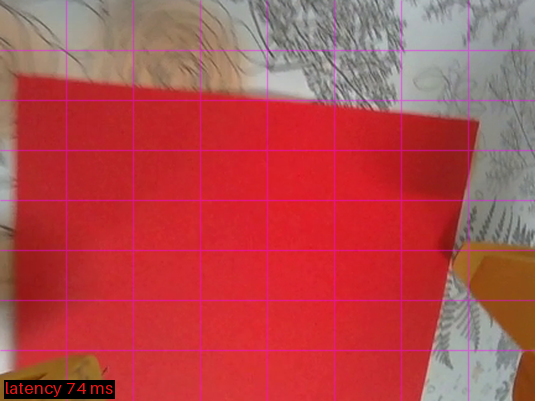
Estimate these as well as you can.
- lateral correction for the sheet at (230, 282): left
